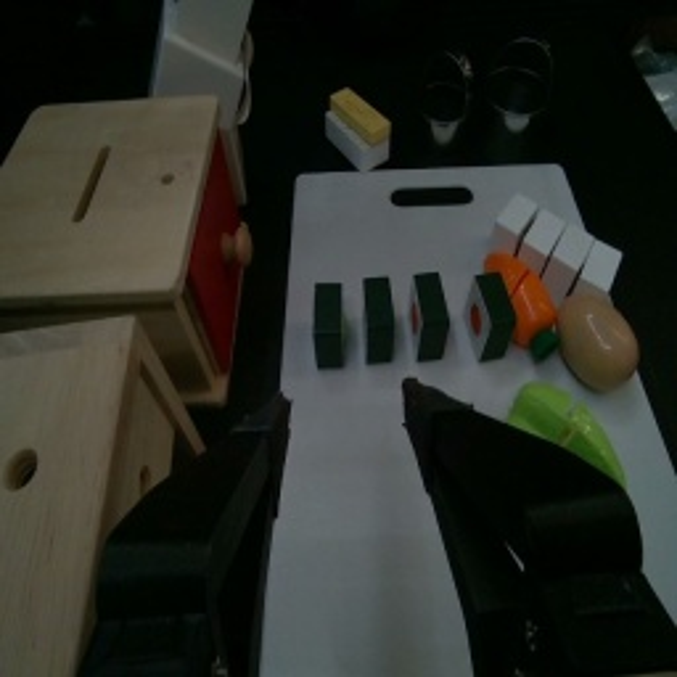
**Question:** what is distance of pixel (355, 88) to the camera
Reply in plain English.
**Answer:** It's about 19.9 in away.

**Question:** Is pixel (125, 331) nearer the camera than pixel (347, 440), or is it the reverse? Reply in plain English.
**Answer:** Going with pixel (125, 331).

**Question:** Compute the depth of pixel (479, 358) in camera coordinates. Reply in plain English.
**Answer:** I'd say 12.7 in.

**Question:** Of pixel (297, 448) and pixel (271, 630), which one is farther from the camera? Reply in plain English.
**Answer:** Pixel (297, 448).

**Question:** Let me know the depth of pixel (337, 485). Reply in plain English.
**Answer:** The camera is 11.3 in from pixel (337, 485).

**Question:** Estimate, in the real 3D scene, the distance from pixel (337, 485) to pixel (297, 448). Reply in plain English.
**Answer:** 1.4 in

